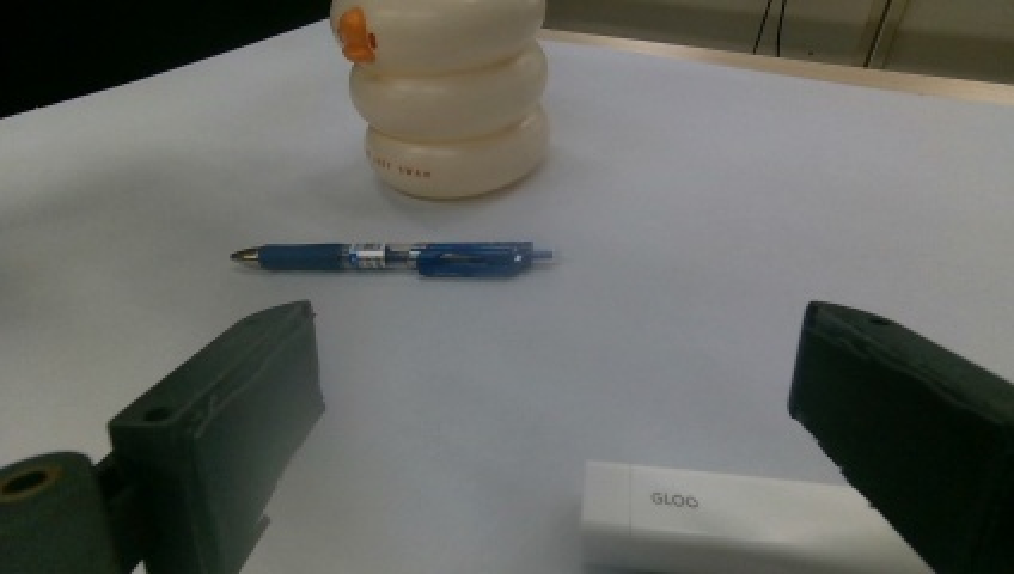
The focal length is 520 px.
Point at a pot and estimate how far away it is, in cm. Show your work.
Location: (448, 108)
Opposite edges: (352, 99), (541, 99)
Size in pixels = 541 - 352 = 189 px
Physical size ≈ 9.2 cm
Depth = focal length · physical size / size in pixels = 520 · 9.2 / 189 = 25.3 cm
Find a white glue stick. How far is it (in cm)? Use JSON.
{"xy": [718, 527], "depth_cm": 11.5}
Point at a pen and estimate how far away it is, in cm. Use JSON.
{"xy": [395, 257], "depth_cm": 22.7}
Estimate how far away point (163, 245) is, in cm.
26.3
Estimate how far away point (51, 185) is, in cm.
32.7
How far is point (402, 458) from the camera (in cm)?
15.9
